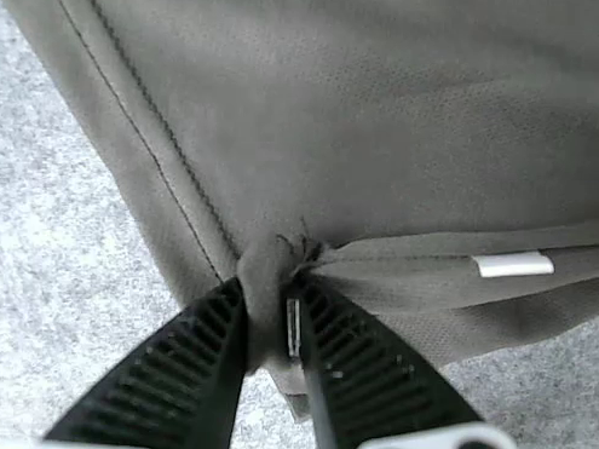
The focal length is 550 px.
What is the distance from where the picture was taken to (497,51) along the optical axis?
137mm

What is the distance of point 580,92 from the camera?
14.1 centimetres

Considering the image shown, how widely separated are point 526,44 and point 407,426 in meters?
0.101

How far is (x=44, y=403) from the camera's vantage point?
0.649ft

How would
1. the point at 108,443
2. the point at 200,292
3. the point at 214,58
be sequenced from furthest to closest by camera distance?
the point at 200,292 → the point at 214,58 → the point at 108,443

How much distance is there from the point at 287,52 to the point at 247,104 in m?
0.017

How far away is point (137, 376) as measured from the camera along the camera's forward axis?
0.094 meters

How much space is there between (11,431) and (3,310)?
0.172 feet

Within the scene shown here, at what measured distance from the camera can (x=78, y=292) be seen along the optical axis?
6.99 inches

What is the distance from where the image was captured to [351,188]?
5.98 inches

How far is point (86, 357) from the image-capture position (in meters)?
0.188

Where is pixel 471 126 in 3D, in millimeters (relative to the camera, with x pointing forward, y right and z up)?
(145, 46, 26)

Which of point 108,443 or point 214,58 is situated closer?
point 108,443

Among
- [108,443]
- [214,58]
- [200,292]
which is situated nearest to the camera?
[108,443]

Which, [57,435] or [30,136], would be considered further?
[30,136]

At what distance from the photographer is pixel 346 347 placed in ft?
0.334

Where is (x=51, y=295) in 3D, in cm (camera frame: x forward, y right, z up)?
(17.9, -8.0, -2.3)

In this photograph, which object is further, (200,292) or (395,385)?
(200,292)

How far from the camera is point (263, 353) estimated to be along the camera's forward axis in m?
0.128

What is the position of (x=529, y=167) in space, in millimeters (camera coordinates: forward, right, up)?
(148, 62, 15)

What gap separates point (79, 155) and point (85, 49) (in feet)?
0.109

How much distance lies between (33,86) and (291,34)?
74mm
